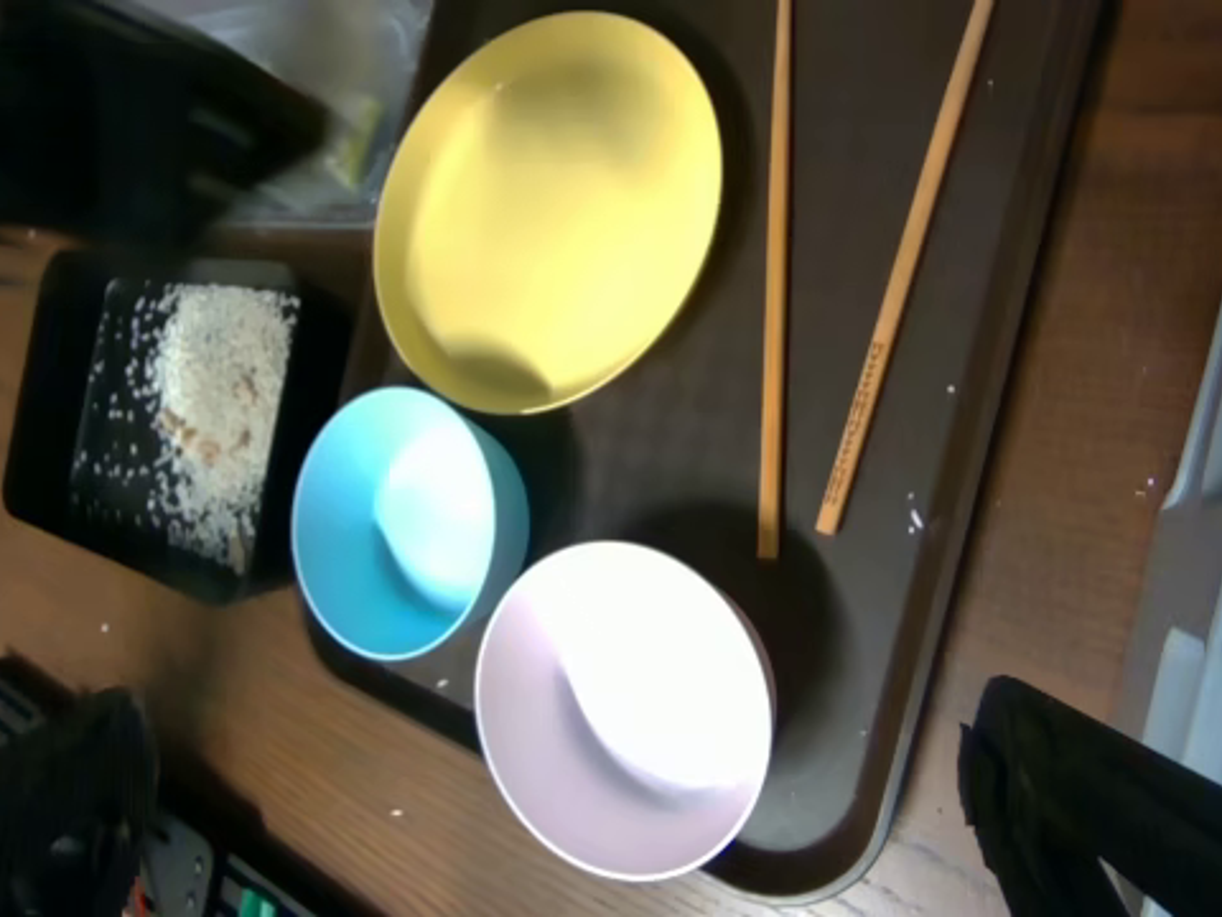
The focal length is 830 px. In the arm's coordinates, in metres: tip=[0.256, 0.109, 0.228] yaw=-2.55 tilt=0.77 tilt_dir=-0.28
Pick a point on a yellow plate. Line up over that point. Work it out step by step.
Yellow plate: at (551, 210)
Spot straight below the gripper: (894, 632)
Gap right in the image ≈ -0.141 m
Gap up in the image ≈ 0.186 m
Image right, in the arm's axes = (cos(yaw), sin(yaw)) = (cos(-2.55), sin(-2.55)) = (-0.830, -0.558)
Image up, in the arm's axes = (-sin(yaw), cos(yaw)) = (0.558, -0.830)
Move = gap right × image right + gap up × image up = -0.141 × (-0.830, -0.558) + 0.186 × (0.558, -0.830) = (0.221, -0.076) m
Target = tip + move = (0.256, 0.109) + (0.221, -0.076) = (0.477, 0.033) m
Length of the move = √(0.221² + (-0.076)²) = 0.234 m
Lined up to begin with (within 0.02 m)? 0.234 ≥ 0.02, so no
